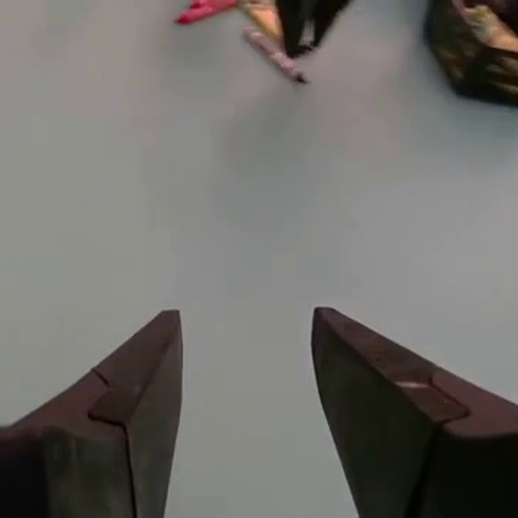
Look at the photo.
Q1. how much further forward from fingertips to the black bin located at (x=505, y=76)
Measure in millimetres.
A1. 334 mm

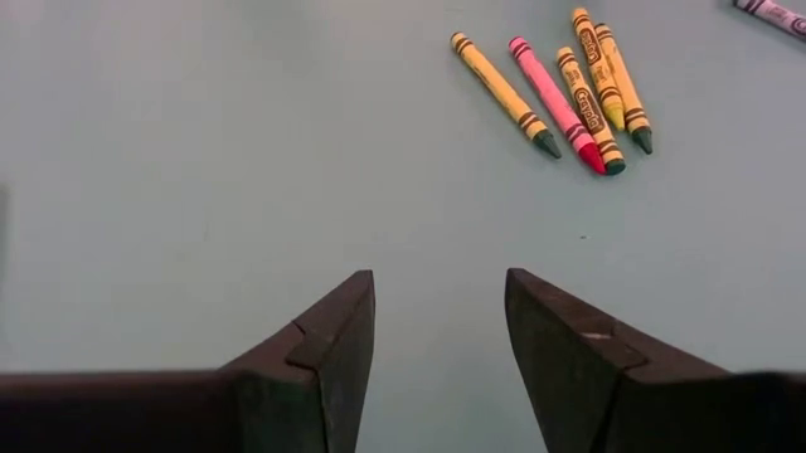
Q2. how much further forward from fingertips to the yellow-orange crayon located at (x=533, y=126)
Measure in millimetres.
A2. 90 mm

